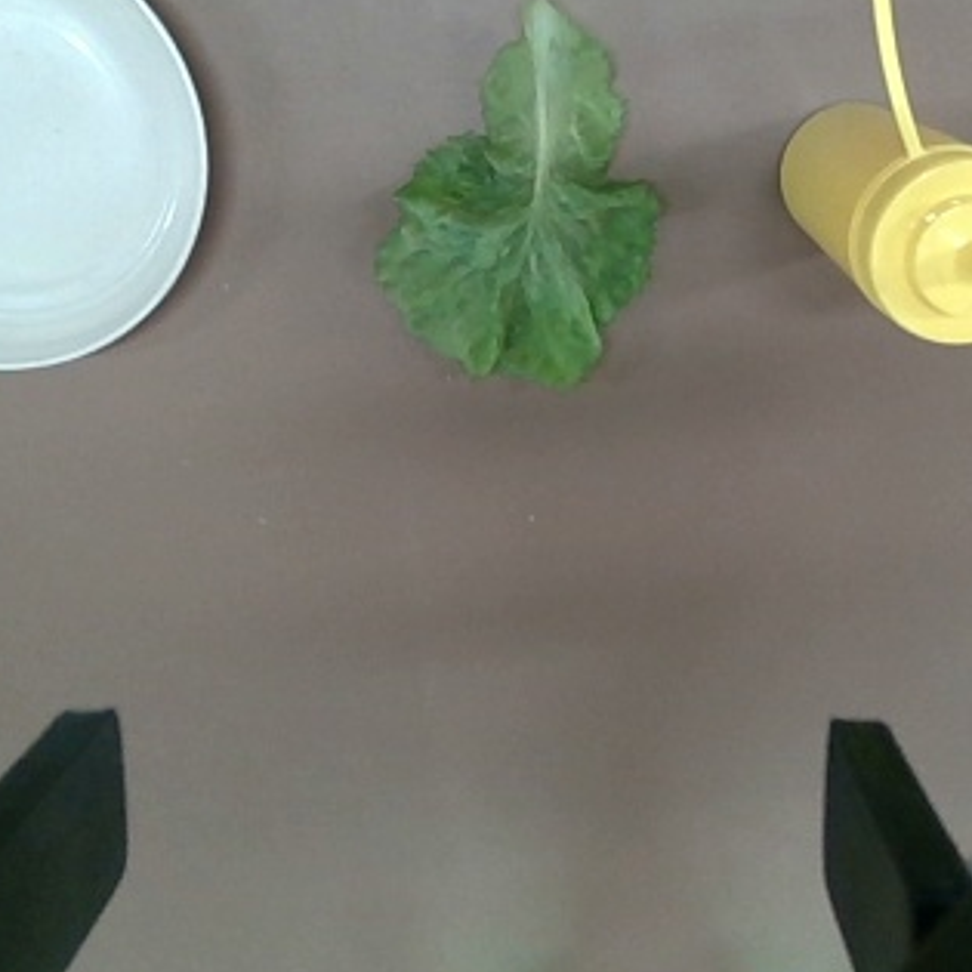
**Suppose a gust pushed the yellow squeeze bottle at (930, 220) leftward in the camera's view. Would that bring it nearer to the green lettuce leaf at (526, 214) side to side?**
Yes.

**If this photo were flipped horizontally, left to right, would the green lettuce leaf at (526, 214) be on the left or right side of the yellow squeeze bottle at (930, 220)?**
Right.

